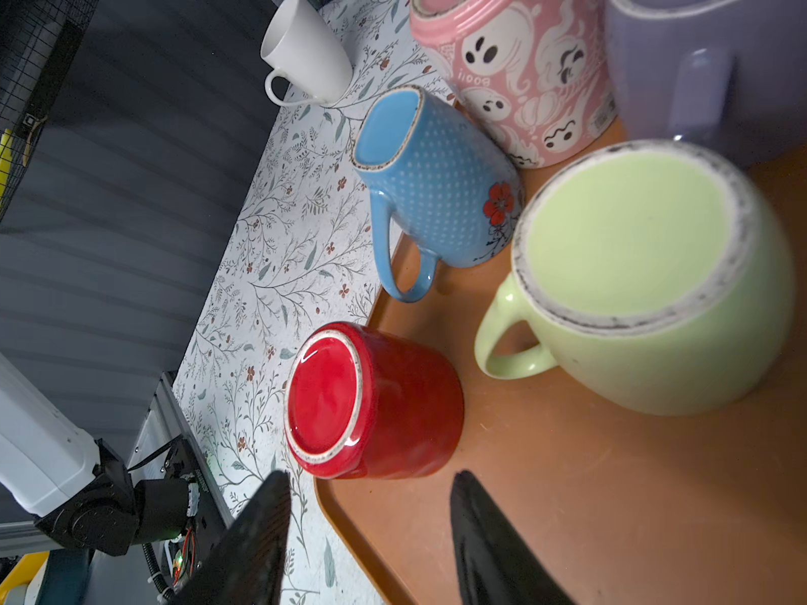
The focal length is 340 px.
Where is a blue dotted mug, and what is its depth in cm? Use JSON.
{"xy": [440, 179], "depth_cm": 18.9}
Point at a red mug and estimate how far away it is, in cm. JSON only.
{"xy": [373, 398], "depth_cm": 17.2}
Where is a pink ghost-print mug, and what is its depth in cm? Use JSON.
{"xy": [517, 53], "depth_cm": 16.4}
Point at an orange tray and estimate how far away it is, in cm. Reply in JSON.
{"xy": [719, 507], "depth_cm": 13.8}
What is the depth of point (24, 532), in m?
0.56
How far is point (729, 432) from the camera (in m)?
0.14
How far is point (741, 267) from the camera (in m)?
0.08
